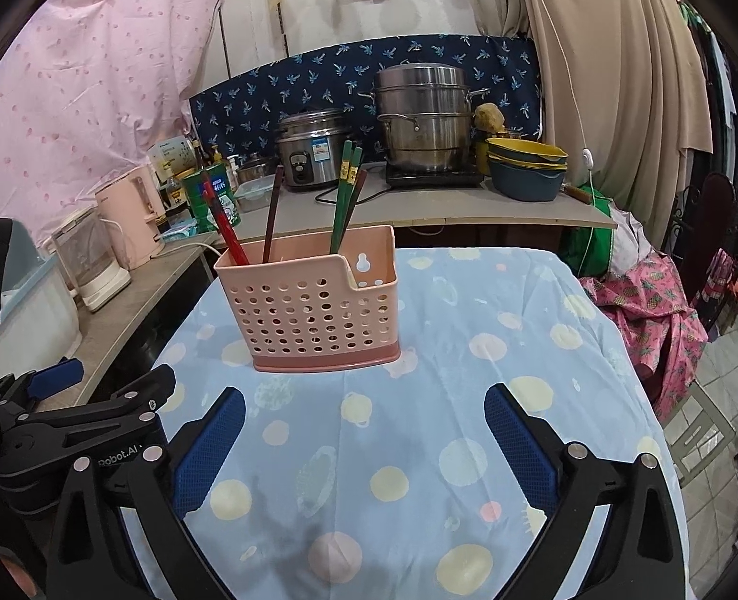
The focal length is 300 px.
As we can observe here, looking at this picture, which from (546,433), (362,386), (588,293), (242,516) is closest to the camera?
(546,433)

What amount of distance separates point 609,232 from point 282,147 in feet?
3.457

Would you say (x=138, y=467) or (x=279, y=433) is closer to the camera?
(x=138, y=467)

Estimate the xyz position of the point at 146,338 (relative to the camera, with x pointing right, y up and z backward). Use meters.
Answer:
(-0.525, -0.088, -0.554)

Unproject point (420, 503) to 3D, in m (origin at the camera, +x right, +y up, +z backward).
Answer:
(0.045, -0.173, -0.208)

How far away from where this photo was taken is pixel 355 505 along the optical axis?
0.213 m

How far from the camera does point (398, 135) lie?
71.8cm

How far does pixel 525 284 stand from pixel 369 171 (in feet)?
2.533

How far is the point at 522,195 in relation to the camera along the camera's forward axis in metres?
0.668

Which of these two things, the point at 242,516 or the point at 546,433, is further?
the point at 242,516

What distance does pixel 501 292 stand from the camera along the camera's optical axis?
426 mm

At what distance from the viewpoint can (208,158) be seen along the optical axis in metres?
0.998

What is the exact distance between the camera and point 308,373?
0.338 metres

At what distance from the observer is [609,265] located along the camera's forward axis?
666mm

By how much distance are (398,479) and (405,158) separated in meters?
0.774

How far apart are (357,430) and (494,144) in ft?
2.405

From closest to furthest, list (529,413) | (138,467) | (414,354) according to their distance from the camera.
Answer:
1. (138,467)
2. (529,413)
3. (414,354)

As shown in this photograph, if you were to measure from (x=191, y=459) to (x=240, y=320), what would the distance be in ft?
0.849

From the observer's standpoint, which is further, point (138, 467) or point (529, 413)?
point (529, 413)

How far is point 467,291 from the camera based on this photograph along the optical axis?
435 millimetres

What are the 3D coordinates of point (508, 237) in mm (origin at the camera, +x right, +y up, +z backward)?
(379, 171, -731)

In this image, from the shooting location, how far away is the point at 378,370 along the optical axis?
33.4cm

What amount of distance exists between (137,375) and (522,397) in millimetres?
762
